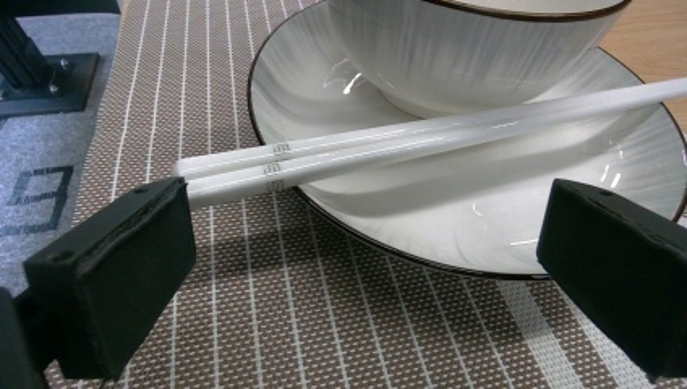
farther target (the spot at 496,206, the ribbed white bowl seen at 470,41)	The spot at 496,206.
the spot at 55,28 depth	50.9 in.
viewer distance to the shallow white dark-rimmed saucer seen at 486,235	5.2 in.
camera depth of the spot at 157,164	6.0 in.
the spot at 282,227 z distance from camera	5.4 in.
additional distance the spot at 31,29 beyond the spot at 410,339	45.4 in.
